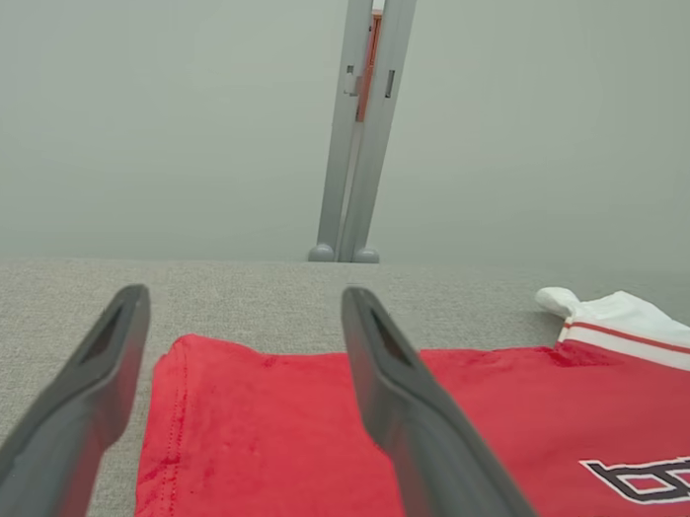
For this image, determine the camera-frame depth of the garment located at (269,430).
about 24.4 cm

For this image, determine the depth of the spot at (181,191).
about 67.7 cm

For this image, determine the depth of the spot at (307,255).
about 77.3 cm

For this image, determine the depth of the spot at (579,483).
about 26.0 cm

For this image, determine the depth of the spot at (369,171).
about 72.5 cm

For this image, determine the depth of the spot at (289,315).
about 35.3 cm

